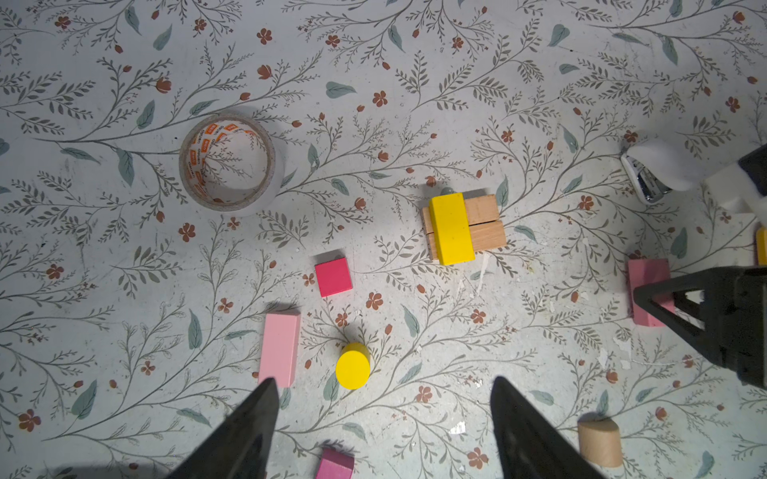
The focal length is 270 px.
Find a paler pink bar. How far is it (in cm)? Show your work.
Position in the image: (283, 325)
Endpoints: (262, 347), (297, 351)
Apparent span = sqrt((297 - 262)**2 + (351 - 347)**2) = 35 px
True span ~ 3.2 cm
Depth = focal length * true span / apparent span = 270 * 3.2 / 35 = 24.7 cm
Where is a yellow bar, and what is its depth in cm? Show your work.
Position in the image: (446, 206)
Endpoints: (434, 232), (468, 225)
Apparent span = sqrt((468 - 434)**2 + (232 - 225)**2) = 35 px
True span ~ 3.2 cm
Depth = focal length * true span / apparent span = 270 * 3.2 / 35 = 24.7 cm
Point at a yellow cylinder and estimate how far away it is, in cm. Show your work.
Position in the image: (352, 366)
Endpoints: (336, 365), (370, 366)
Apparent span = sqrt((370 - 336)**2 + (366 - 365)**2) = 34 px
True span ~ 2.9 cm
Depth = focal length * true span / apparent span = 270 * 2.9 / 34 = 23.0 cm
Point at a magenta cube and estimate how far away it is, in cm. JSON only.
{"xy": [334, 460], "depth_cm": 24.1}
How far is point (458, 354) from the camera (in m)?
0.266
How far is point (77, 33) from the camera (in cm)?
28.8
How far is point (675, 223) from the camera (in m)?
0.288
